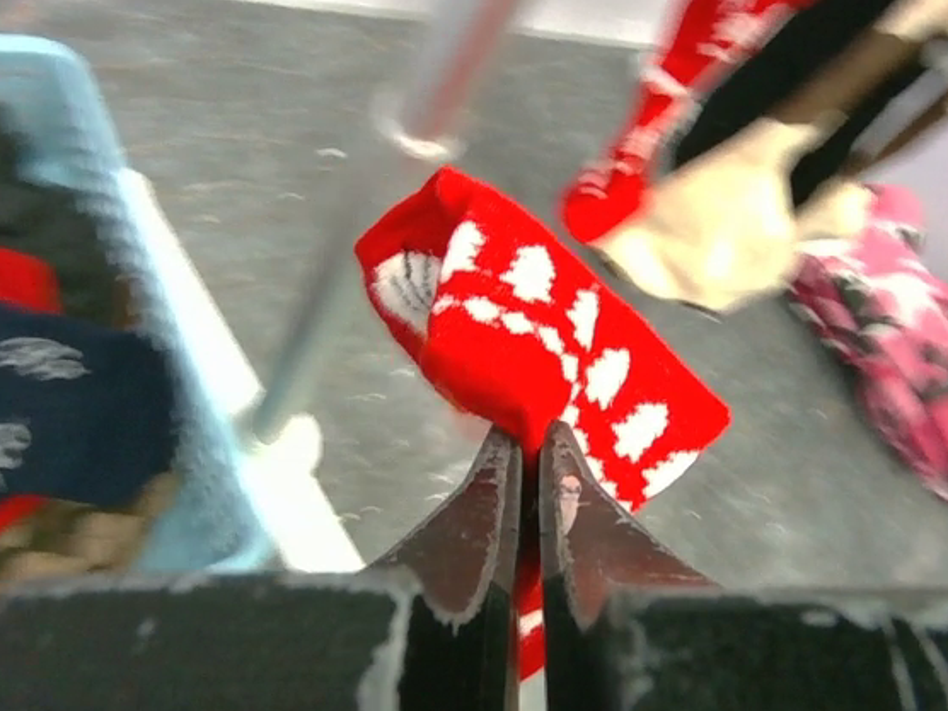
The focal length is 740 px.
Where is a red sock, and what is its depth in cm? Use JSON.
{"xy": [532, 346], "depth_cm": 13.6}
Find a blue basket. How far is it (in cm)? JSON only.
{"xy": [16, 72], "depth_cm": 36.8}
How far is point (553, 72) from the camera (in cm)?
70.7
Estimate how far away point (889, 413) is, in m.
0.65
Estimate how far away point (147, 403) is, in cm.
33.0
